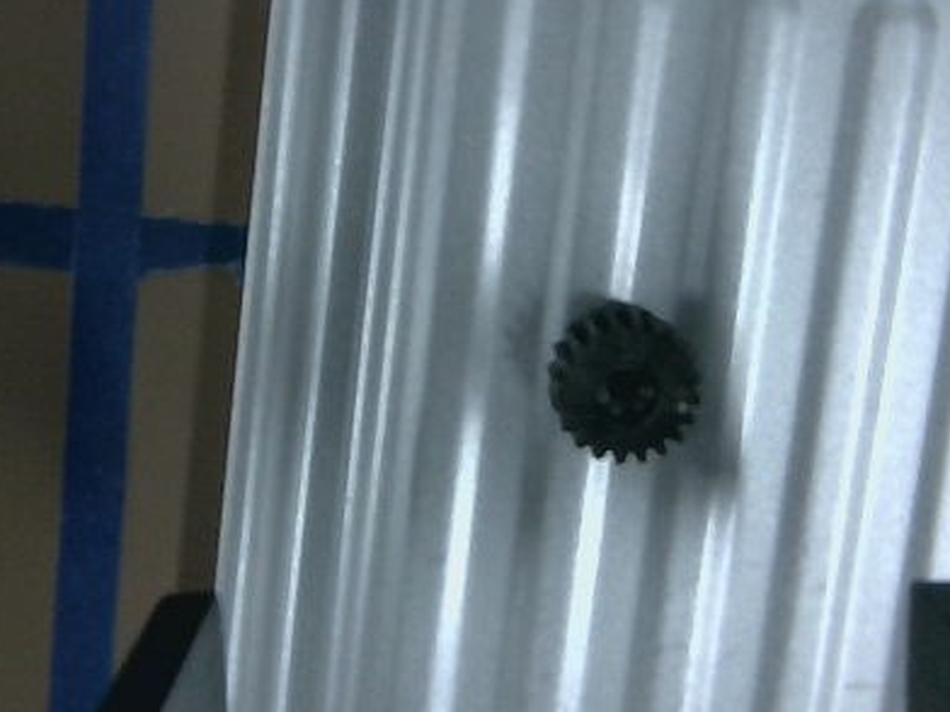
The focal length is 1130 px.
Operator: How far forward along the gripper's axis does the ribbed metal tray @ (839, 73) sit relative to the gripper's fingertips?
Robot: I'd say 1.7 centimeters.
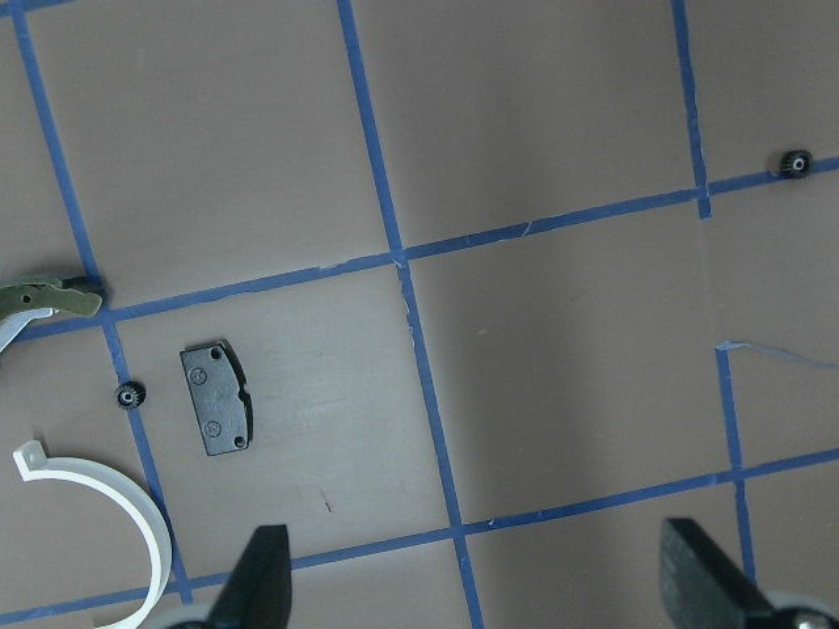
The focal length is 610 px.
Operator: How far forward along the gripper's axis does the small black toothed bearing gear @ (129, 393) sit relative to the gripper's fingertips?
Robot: I'd say 32.1 centimeters.
